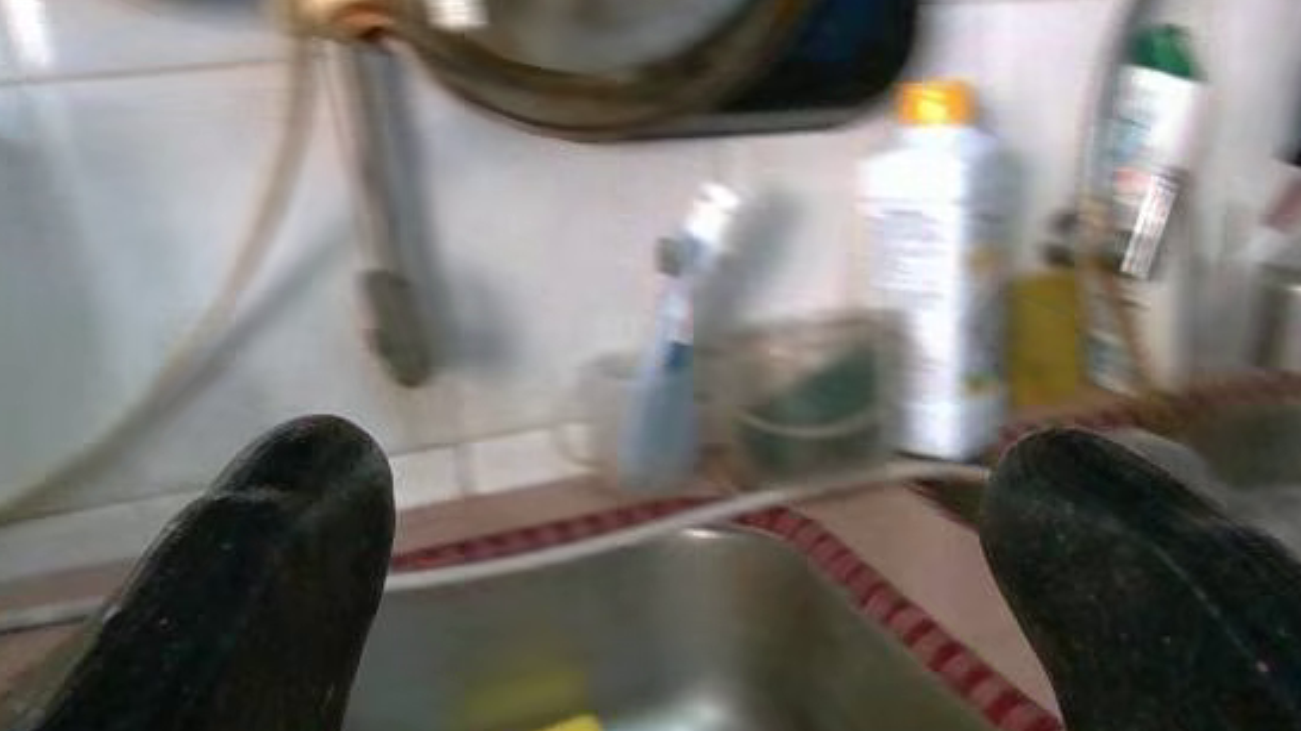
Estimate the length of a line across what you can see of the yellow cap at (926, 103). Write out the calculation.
Real size ≈ 4.4 cm
Edge pixels: (899, 103), (975, 103)
Size in the image = 975 - 899 = 76 px
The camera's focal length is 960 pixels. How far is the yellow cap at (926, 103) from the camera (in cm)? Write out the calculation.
Distance = focal length * real size / size in the image = 960 * 4.4 / 76 = 55.6 cm
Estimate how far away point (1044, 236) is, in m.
0.683
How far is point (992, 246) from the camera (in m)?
0.574
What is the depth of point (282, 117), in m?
0.530
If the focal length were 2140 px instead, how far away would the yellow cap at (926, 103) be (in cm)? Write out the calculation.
Distance = focal length * real size / size in the image = 2140 * 4.4 / 76 = 123.9 cm
